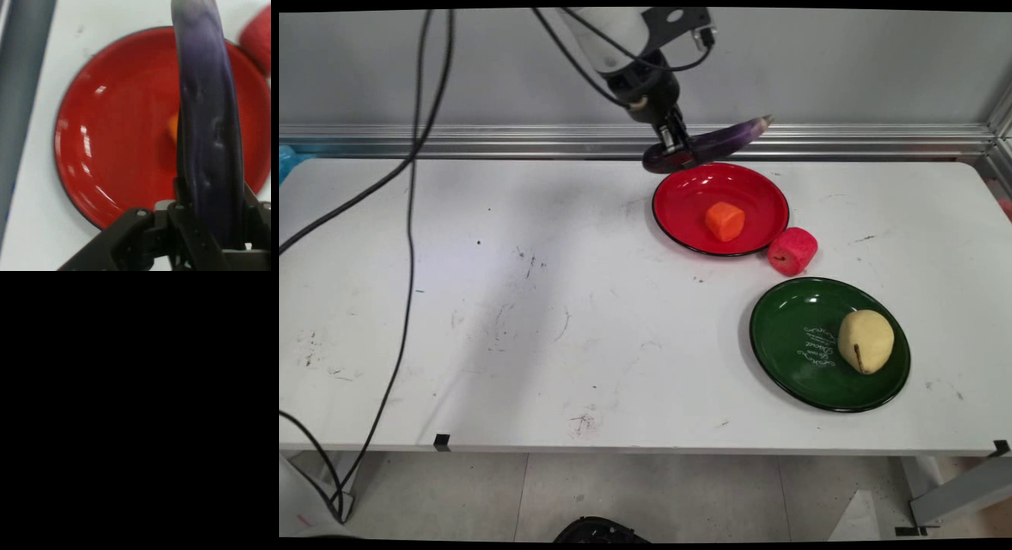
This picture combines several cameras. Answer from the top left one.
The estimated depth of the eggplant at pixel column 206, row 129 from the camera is 14.7 centimetres.
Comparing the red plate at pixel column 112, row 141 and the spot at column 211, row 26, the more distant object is the red plate at pixel column 112, row 141.
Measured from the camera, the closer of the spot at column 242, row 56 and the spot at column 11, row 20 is the spot at column 242, row 56.
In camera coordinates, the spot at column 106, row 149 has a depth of 40.4 centimetres.
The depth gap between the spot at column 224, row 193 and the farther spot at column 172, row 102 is 25.6 centimetres.
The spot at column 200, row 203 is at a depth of 14.8 centimetres.
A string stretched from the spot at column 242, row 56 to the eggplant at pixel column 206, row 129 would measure 25.3 centimetres.
